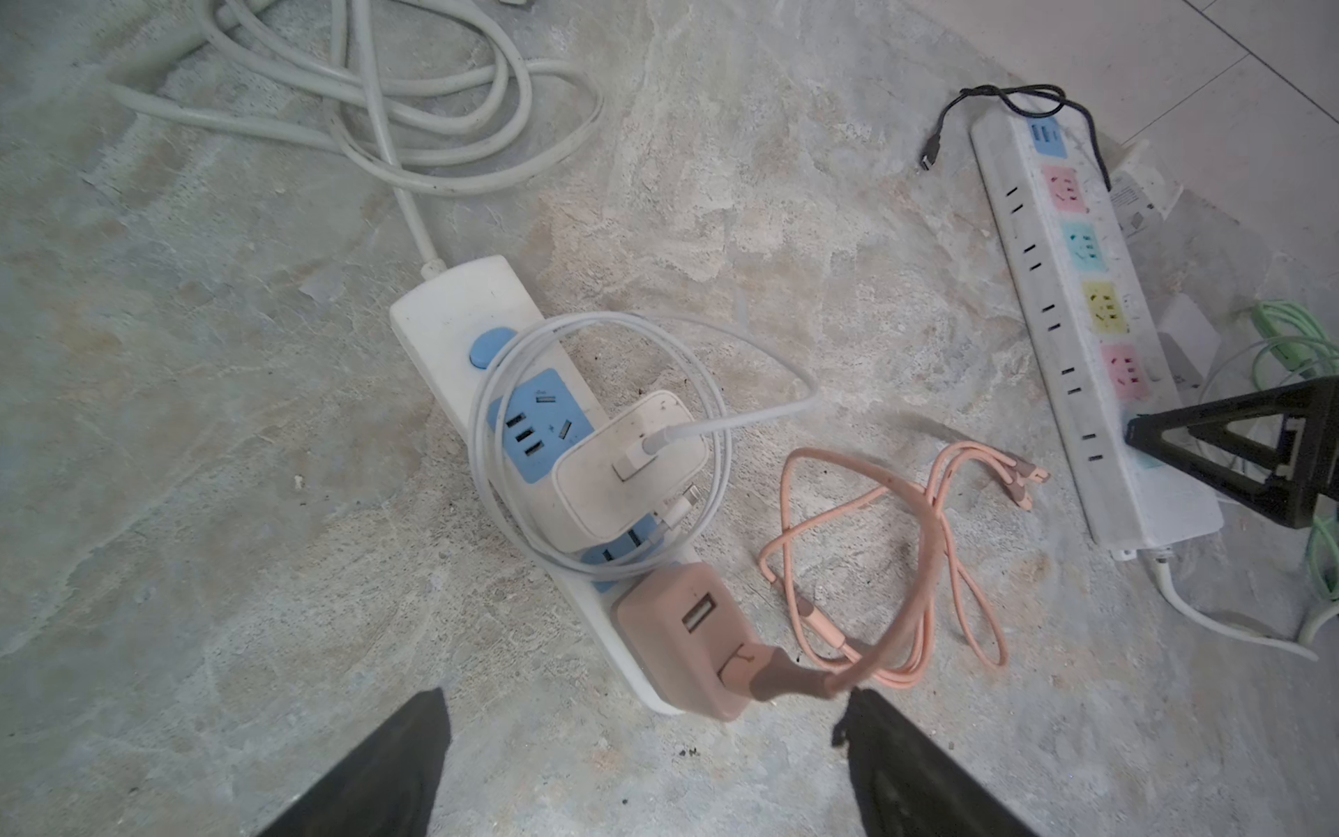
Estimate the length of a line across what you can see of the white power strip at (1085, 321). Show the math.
Actual size ≈ 28.4 cm
Endpoints: (1014, 114), (1163, 544)
Size in the image = √((1163 - 1014)² + (544 - 114)²) = 455 px
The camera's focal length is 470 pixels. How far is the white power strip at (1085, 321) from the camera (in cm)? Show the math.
Distance = focal length · actual size / size in the image = 470 · 28.4 / 455 = 29.3 cm
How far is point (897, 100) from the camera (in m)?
0.345
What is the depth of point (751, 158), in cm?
29.1
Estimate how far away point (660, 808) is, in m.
0.198
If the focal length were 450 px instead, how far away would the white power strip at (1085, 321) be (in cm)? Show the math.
Distance = focal length · actual size / size in the image = 450 · 28.4 / 455 = 28.1 cm
